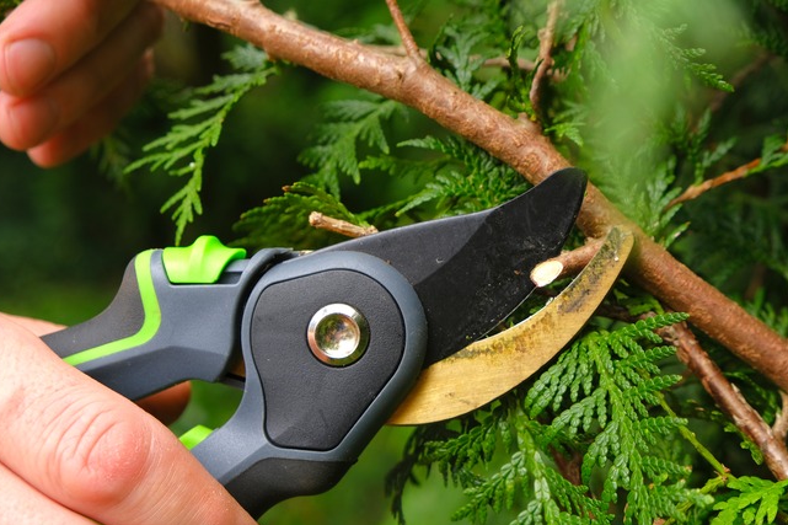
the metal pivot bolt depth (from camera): 29 cm
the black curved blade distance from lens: 29 cm
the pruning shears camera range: 29 cm
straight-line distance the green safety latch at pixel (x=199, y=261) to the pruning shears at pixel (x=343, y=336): 4 cm
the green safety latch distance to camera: 29 cm
